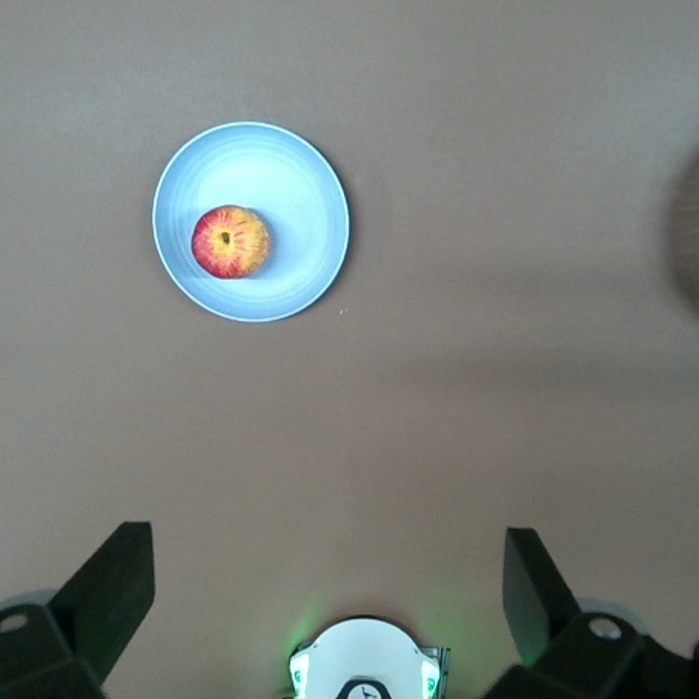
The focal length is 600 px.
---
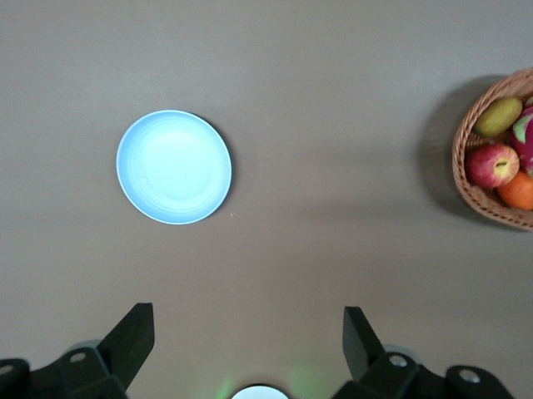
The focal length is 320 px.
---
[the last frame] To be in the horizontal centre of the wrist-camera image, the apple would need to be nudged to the left.
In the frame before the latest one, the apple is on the left.
